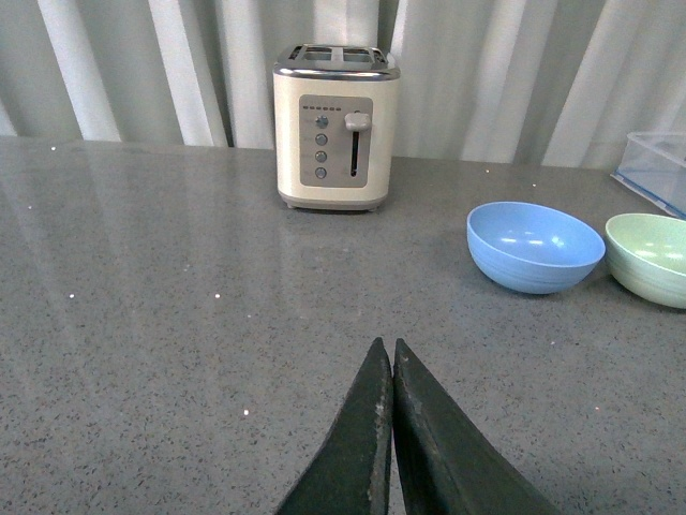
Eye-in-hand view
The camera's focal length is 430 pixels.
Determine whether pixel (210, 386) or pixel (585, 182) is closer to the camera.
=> pixel (210, 386)
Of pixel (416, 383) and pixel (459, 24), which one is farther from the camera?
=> pixel (459, 24)
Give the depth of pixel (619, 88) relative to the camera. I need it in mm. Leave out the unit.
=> 718
